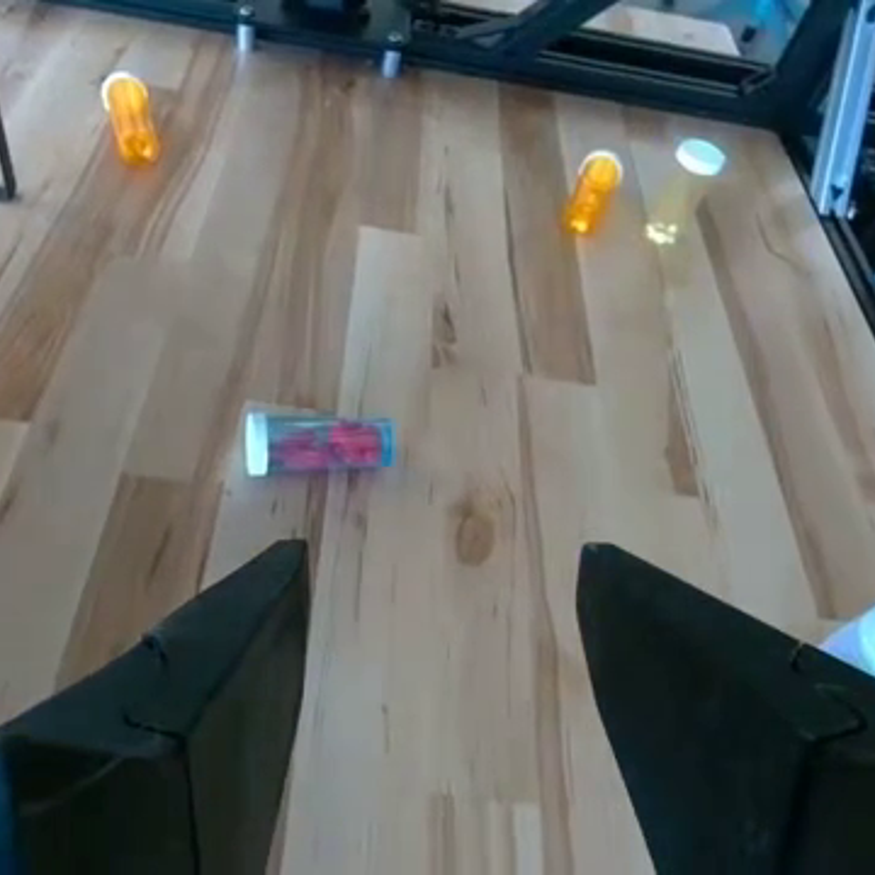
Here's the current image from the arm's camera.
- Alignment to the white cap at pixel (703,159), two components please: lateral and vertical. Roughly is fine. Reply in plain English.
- You point straight at the white cap at pixel (703,159) after moving 7 in right and 2 in up.
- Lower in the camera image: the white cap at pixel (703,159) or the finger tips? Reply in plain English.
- The finger tips are lower in the camera image.
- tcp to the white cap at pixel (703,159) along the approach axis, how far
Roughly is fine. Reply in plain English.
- For the fingertips to be even with the white cap at pixel (703,159), the arm must advance 15 in.
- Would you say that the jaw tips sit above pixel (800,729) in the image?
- Yes.
